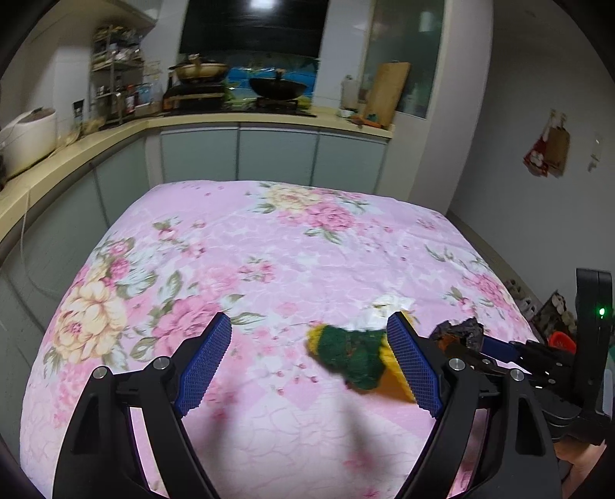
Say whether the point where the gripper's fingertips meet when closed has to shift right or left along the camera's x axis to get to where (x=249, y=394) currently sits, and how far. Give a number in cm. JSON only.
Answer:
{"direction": "left", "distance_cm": 4.4}

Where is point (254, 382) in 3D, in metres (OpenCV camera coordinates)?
(-0.041, 0.100, 0.164)

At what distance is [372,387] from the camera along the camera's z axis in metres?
0.159

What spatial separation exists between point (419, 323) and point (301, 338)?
0.428ft

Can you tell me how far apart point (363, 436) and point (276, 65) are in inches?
65.68

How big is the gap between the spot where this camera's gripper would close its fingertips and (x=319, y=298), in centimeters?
11.7

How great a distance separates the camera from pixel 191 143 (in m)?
0.862

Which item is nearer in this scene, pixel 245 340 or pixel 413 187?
pixel 245 340

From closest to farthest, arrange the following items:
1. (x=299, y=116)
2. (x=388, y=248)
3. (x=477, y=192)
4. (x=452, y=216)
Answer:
(x=388, y=248) → (x=299, y=116) → (x=477, y=192) → (x=452, y=216)

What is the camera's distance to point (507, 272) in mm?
1547

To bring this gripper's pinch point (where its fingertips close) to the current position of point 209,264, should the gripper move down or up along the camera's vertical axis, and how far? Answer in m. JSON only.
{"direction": "up", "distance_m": 0.024}

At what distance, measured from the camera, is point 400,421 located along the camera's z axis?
0.147 metres

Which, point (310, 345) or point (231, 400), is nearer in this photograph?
point (231, 400)

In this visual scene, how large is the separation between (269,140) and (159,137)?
0.506 metres

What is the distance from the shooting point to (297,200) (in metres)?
0.396

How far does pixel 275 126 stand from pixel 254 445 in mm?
1069

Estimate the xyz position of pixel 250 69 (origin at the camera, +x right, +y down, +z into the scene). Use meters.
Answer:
(-0.354, -1.150, 1.103)

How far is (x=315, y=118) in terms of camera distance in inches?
37.13

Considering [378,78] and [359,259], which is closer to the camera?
[359,259]

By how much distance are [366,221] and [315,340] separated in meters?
0.253

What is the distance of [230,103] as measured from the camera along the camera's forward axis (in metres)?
1.141

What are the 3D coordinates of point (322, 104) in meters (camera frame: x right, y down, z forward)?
(0.101, -1.013, 1.366)

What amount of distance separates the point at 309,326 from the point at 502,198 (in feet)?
7.559

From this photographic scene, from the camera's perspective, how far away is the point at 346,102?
4.324 ft

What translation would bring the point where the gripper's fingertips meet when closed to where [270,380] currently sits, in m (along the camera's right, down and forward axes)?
(-0.029, 0.064, 0.037)

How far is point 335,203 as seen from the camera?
412 mm

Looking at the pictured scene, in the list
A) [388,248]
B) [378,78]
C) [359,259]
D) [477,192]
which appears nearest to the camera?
[359,259]
